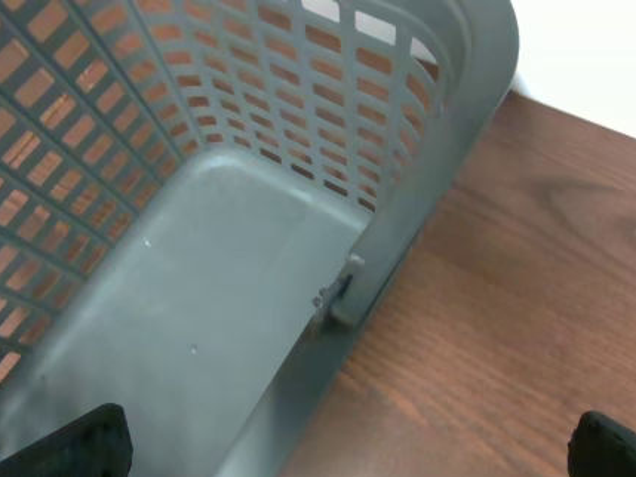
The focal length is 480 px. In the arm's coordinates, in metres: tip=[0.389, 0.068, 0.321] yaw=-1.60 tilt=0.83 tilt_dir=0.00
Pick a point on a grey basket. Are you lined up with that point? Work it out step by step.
Grey basket: pixel (215, 142)
Where the gripper would land, going straight down: (365, 450)
Error right in the image ≈ -0.143 m
Error up in the image ≈ 0.270 m
Image right, in the arm's axes = (cos(yaw), sin(yaw)) = (cos(-1.60), sin(-1.60)) = (-0.029, -1.000)
Image up, in the arm's axes = (-sin(yaw), cos(yaw)) = (1.000, -0.029)
Move = error right × image right + error up × image up = -0.143 × (-0.029, -1.000) + 0.270 × (1.000, -0.029) = (0.274, 0.135) m
Target = tip + move = (0.389, 0.068) + (0.274, 0.135) = (0.663, 0.203) m
Length of the move = √(0.274² + 0.135²) = 0.305 m
Lined up (within 0.02 m)? 0.305 ≥ 0.02, so no
